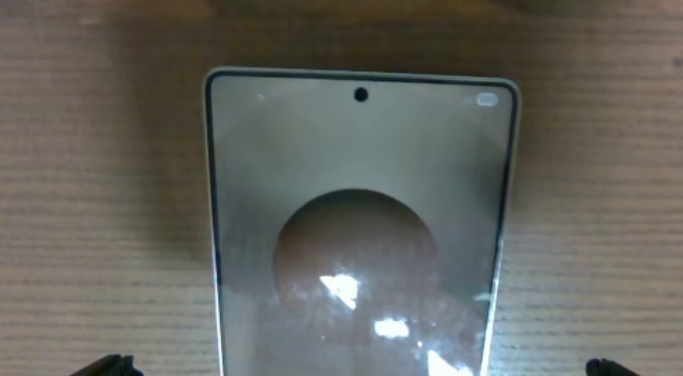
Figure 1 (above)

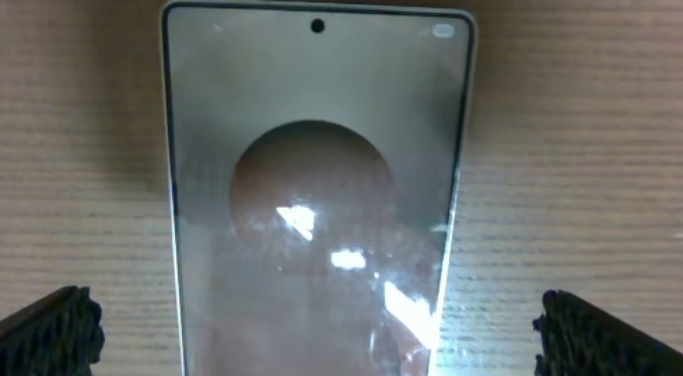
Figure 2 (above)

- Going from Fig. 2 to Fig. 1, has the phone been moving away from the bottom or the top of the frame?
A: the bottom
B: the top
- B
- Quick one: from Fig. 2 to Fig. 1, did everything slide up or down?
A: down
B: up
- A
